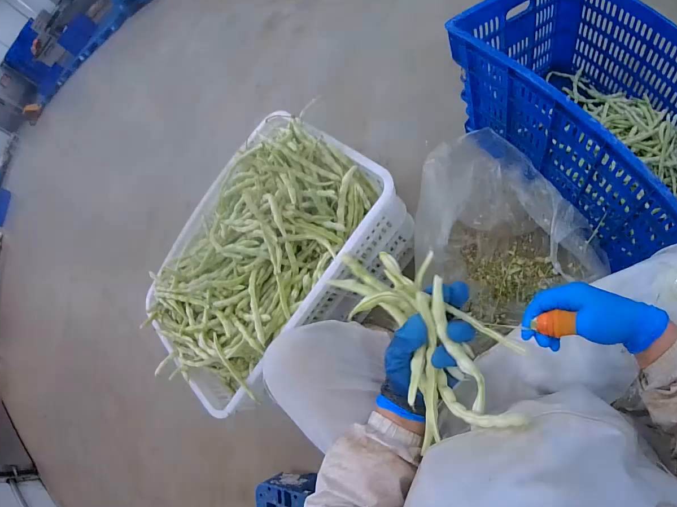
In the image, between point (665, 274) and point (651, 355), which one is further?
point (665, 274)

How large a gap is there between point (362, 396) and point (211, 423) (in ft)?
2.96

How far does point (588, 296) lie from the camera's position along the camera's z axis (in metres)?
0.27

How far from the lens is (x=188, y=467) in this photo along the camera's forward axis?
106.9 centimetres

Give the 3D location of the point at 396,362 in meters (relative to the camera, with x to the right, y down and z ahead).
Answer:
(0.059, 0.114, 0.349)

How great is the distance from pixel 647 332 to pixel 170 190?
1.85 metres

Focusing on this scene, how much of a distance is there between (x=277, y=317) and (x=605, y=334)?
55.1 centimetres

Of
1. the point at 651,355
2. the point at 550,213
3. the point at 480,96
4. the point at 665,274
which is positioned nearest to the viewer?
the point at 651,355

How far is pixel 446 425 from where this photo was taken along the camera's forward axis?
0.37 metres

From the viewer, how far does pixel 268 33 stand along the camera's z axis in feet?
4.96

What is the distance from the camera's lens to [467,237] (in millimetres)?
851

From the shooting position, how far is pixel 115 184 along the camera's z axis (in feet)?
5.33

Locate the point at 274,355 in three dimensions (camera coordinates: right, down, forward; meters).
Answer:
(-0.093, 0.140, 0.467)

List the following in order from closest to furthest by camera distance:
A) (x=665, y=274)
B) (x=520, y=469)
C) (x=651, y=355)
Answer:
(x=520, y=469) → (x=651, y=355) → (x=665, y=274)

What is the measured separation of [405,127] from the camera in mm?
1140

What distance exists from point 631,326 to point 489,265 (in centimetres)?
56.2

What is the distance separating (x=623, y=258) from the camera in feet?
1.98

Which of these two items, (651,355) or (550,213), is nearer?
(651,355)

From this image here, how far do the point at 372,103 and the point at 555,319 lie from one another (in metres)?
1.13

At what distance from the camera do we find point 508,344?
0.31 meters

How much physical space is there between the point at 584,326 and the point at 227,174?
0.77 meters

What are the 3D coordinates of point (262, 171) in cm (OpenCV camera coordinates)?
(-16.4, -17.5, 71.8)

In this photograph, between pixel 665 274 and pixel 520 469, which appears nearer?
pixel 520 469
